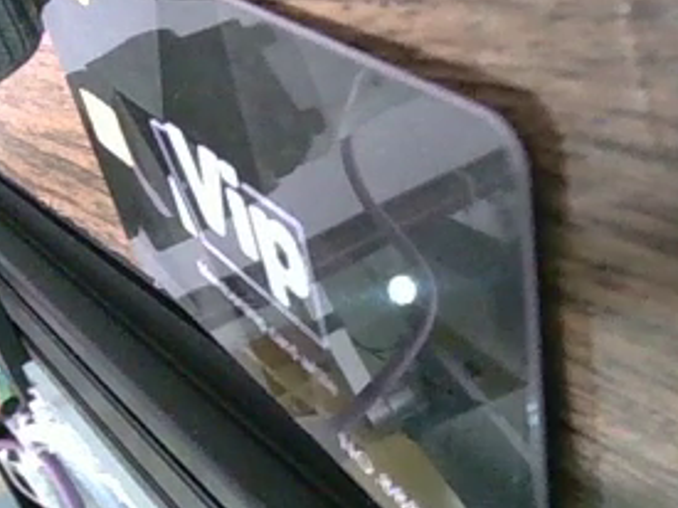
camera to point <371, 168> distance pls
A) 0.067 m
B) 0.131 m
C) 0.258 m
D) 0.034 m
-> A
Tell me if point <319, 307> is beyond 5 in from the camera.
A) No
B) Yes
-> A
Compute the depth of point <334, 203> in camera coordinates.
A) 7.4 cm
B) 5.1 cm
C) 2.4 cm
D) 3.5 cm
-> A
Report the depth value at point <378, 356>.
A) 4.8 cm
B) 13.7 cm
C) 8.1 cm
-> C
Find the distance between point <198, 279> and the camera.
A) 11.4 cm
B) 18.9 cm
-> A
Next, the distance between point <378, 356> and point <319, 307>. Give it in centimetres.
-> 0.9 cm.
